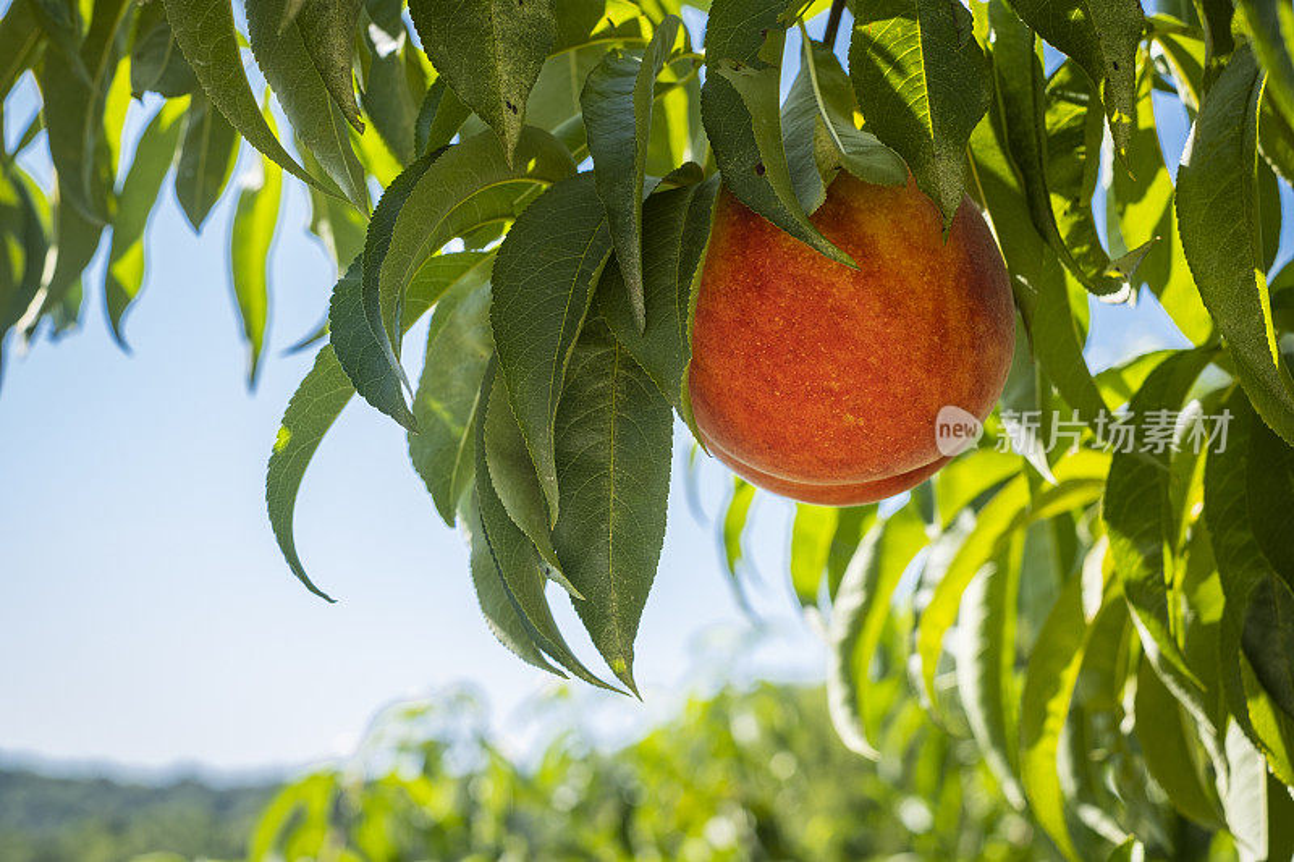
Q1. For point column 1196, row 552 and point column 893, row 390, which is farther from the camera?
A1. point column 1196, row 552

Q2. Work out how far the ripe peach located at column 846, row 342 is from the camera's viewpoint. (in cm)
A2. 36.9 cm

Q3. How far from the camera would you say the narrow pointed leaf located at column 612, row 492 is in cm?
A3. 36.0 cm

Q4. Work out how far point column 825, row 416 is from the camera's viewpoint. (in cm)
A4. 37.3 cm

